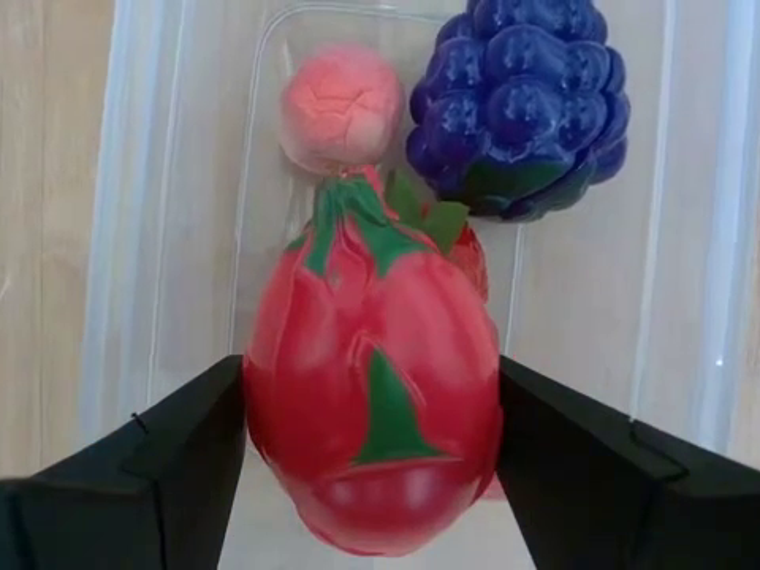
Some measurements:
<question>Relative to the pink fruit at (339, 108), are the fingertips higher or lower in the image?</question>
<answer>In the image, the fingertips appear lower than the pink fruit at (339, 108).</answer>
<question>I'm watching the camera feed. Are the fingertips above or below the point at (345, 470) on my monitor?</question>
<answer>In the photo, the fingertips are above the point at (345, 470).</answer>
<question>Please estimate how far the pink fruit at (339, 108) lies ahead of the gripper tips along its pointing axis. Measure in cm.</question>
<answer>The along-axis distance from the fingertips to the pink fruit at (339, 108) works out to 2.9 centimetres.</answer>
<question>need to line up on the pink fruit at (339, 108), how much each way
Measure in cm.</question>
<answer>The horizontal and vertical correction to target the pink fruit at (339, 108) is 0.4 centimetres to the left and 5.3 centimetres up.</answer>
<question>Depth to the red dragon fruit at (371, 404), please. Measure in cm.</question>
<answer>The distance between the lens and the red dragon fruit at (371, 404) is 7.9 centimetres.</answer>
